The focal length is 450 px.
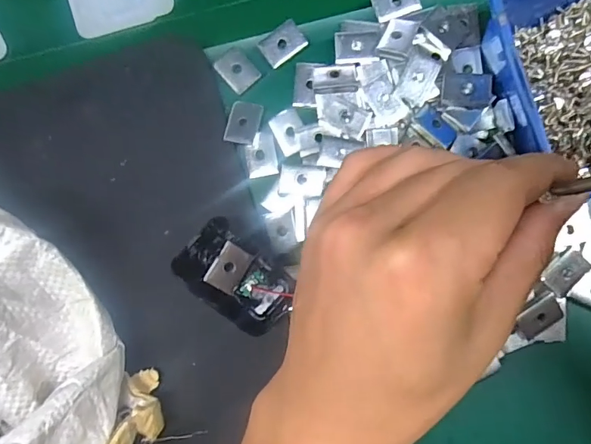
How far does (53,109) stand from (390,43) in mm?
223

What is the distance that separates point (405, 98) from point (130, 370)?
23.9 centimetres

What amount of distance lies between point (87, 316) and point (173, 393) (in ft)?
0.25

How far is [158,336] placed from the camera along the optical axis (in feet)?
0.95

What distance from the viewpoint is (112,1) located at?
31.6 centimetres

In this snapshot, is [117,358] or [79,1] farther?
[79,1]

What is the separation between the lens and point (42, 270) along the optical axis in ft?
0.83

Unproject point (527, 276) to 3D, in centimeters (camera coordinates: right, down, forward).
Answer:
(7.8, 1.8, 14.7)

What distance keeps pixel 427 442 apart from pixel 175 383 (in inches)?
6.51

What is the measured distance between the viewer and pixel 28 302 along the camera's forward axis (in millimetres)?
252

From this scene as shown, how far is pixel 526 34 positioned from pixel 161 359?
0.995 ft

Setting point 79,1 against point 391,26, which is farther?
point 79,1

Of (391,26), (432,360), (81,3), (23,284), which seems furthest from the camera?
(81,3)

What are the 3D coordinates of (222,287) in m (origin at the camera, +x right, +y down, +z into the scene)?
(-0.043, 0.039, 0.267)

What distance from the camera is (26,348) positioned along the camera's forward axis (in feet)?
0.83

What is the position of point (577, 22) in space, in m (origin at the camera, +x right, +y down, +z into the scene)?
(0.166, -0.117, 0.260)

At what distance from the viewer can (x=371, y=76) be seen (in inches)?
11.05

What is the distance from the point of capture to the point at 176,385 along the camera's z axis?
29.0 centimetres

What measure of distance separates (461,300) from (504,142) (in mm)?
180

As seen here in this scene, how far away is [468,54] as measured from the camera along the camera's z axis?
0.28 m

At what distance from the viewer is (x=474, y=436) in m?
0.28

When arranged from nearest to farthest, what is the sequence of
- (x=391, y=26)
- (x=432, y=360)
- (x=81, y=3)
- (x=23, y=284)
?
(x=432, y=360) < (x=23, y=284) < (x=391, y=26) < (x=81, y=3)

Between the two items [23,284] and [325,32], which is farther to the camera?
[325,32]
